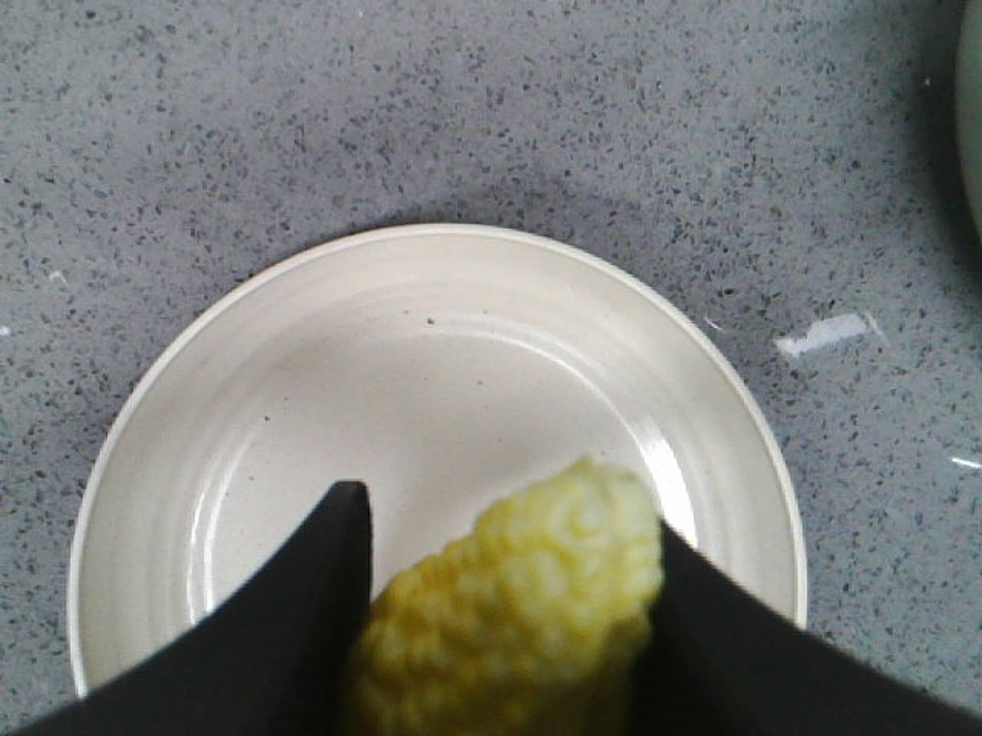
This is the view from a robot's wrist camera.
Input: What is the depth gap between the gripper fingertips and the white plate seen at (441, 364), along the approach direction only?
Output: 0.099 metres
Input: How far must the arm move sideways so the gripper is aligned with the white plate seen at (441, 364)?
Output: 0.008 metres left
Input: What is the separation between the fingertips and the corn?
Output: 0.036 metres
